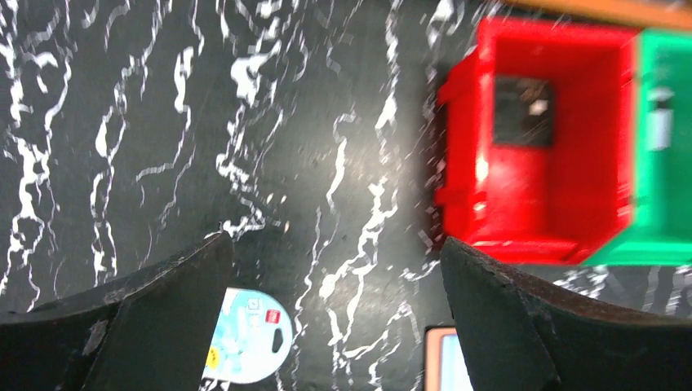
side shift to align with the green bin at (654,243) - right 0.27 m
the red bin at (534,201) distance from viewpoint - 0.33 m
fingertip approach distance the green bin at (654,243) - 0.08 m
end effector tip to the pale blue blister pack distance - 0.20 m
